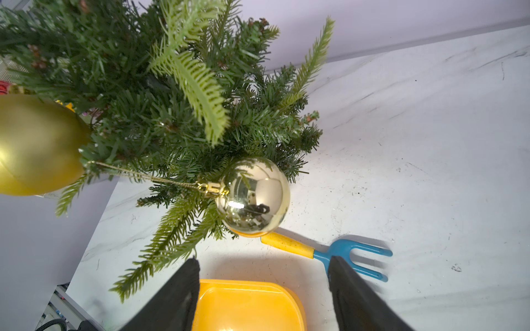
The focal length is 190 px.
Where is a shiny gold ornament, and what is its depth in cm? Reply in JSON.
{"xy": [45, 133], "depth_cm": 10.6}
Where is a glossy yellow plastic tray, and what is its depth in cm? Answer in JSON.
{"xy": [236, 305], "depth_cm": 35.2}
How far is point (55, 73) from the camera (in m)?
0.105
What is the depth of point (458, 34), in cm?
38.6
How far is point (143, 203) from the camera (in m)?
0.168
